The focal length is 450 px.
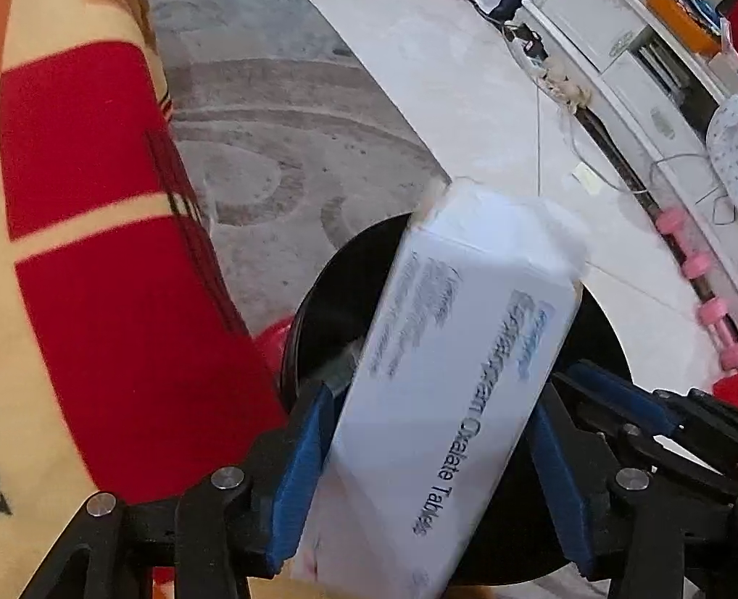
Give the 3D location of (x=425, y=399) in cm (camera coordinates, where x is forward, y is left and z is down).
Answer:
(9.9, -1.2, 2.3)

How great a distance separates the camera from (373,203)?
84.4 centimetres

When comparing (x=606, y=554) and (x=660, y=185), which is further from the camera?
(x=660, y=185)

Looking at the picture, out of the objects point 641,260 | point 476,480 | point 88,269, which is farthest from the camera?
point 641,260

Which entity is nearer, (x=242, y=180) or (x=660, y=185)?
(x=242, y=180)

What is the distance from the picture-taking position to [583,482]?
2.88 inches

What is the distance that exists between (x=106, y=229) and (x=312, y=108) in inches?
32.82

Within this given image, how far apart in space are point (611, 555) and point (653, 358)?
3.654 feet

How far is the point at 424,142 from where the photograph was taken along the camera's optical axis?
3.190ft

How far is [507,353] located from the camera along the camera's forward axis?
0.10m

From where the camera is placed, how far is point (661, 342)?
0.98 meters

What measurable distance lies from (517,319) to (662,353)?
44.55 inches

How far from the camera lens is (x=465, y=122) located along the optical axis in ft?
3.50

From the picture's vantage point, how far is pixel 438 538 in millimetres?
98

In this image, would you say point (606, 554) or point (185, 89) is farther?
point (185, 89)

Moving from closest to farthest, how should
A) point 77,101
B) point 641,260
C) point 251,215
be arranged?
point 77,101
point 251,215
point 641,260

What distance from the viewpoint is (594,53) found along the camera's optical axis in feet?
3.96

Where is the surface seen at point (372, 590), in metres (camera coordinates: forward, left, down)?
(0.099, 0.001, 0.076)

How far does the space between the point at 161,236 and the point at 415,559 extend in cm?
15.0

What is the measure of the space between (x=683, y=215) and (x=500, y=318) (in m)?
1.44

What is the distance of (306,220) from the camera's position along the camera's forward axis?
30.69 inches

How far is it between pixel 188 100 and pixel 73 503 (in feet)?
2.87

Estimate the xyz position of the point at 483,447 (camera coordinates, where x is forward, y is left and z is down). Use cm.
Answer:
(9.7, -2.6, 3.4)
